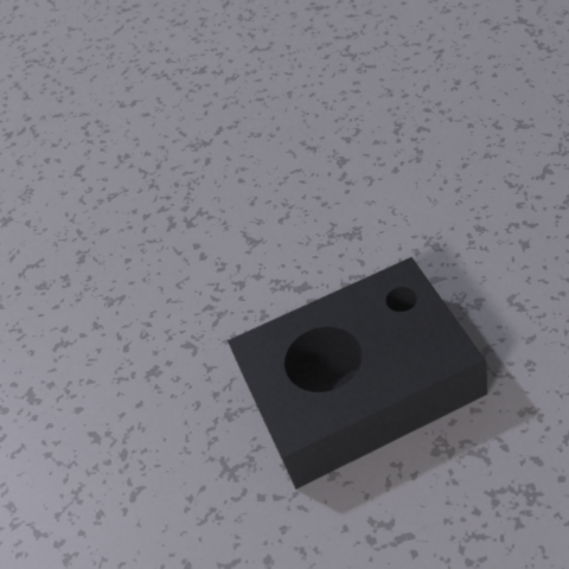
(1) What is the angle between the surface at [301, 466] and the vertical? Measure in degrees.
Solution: 0
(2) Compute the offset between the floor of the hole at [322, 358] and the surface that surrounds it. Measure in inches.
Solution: 0.6
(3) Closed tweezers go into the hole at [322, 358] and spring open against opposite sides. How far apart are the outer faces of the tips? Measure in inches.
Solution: 0.9
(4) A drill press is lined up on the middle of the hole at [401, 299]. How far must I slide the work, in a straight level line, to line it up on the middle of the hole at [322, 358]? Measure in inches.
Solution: 1.2
